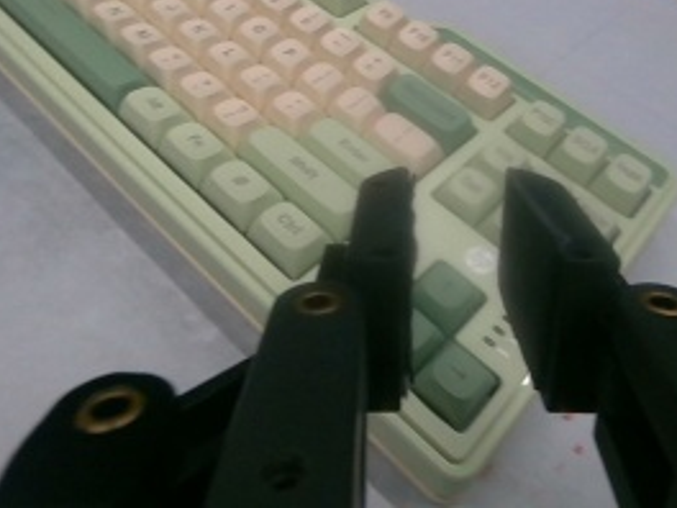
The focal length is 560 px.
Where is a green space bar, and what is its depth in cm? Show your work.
Pixel: (44, 14)
Opposite edges: (33, 38), (65, 4)
Apparent size = sqrt((65 - 33)^2 + (38 - 4)^2) = 47 px
Real size ≈ 1.8 cm
Distance = focal length * real size / apparent size = 560 * 1.8 / 47 = 21.4 cm
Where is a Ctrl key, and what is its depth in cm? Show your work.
Pixel: (285, 234)
Opposite edges: (270, 257), (308, 219)
Apparent size = sqrt((308 - 270)^2 + (257 - 219)^2) = 54 px
Real size ≈ 1.6 cm
Distance = focal length * real size / apparent size = 560 * 1.6 / 54 = 16.6 cm
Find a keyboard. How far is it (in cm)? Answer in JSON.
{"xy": [244, 80], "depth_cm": 20.9}
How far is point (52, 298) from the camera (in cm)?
17.2
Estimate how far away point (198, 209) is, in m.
0.179
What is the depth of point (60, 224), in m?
0.189
